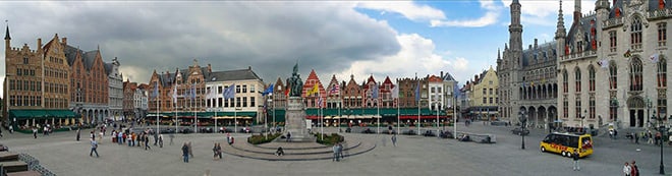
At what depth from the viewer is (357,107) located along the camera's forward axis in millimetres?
79938

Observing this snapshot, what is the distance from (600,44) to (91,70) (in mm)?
85807

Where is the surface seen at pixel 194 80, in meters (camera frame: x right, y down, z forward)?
(-28.97, -1.46, 78.88)

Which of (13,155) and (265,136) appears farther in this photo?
(265,136)

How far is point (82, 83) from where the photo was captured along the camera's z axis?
72688mm

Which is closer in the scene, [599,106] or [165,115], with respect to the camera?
[599,106]

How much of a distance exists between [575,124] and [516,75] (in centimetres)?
1793

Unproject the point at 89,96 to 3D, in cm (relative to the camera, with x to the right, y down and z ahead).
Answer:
(-4819, 159, 7494)

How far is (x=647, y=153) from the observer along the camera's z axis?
29.1 metres

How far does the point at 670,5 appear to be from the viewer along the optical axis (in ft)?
140

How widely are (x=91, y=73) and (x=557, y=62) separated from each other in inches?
3268

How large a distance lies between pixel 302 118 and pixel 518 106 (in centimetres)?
5180

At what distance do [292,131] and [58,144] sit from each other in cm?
2144

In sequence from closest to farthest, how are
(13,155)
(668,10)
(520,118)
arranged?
(13,155) < (520,118) < (668,10)

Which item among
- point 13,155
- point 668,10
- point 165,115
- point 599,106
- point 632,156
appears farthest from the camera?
point 165,115

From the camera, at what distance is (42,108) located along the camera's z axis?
6062 centimetres

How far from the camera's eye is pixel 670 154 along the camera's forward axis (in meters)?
28.0

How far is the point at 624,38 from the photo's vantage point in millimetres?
45969

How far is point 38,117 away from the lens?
58094 millimetres

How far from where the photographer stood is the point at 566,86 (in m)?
55.8

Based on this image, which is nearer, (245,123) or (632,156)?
(632,156)

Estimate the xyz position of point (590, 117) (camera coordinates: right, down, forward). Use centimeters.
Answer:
(3424, 398, 5175)

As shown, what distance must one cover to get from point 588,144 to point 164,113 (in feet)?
239
